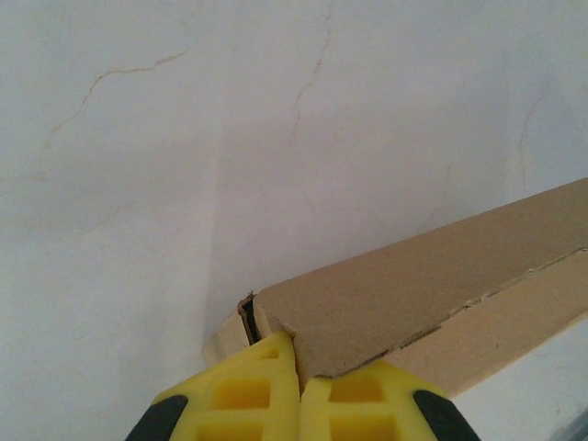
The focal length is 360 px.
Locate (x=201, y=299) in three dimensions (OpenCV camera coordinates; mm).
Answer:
(-65, 56, 252)

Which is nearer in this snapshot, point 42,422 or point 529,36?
point 42,422

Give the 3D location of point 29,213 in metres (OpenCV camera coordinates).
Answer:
(-0.170, -0.004, 0.230)

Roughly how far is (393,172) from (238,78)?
162mm

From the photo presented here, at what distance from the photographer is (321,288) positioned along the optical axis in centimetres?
10.1

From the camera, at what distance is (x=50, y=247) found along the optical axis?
22.9cm

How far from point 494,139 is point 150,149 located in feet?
1.17

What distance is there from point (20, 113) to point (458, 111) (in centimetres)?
39.4

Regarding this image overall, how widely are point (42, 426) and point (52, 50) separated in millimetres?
250

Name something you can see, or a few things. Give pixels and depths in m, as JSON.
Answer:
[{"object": "box", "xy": [414, 284], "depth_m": 0.099}]

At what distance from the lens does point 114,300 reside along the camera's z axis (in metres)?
0.23

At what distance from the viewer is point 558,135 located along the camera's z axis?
1.438 ft

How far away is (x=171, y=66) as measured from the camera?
0.946 feet

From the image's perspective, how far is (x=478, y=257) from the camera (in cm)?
11.5

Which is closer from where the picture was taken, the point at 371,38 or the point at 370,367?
the point at 370,367

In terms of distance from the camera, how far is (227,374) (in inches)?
2.80

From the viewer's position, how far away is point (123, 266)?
0.790 ft

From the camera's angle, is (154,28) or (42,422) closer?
(42,422)
